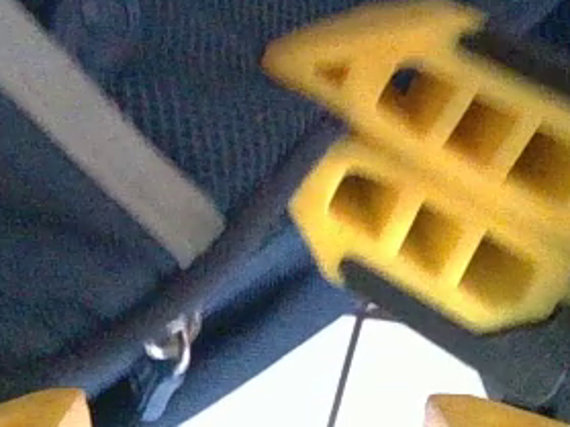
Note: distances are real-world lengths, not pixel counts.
straight-line distance point column 238, row 33 to point column 477, row 31 ... 4.0 cm
est. distance point column 164, row 305 to point column 323, row 17 ... 6.7 cm
depth reading for point column 29, row 383 ... 11.5 cm
dist point column 29, row 383 to point column 70, row 115 ... 3.8 cm
estimated depth of point column 70, row 115 ... 11.3 cm
point column 323, row 17 observed depth ... 15.5 cm
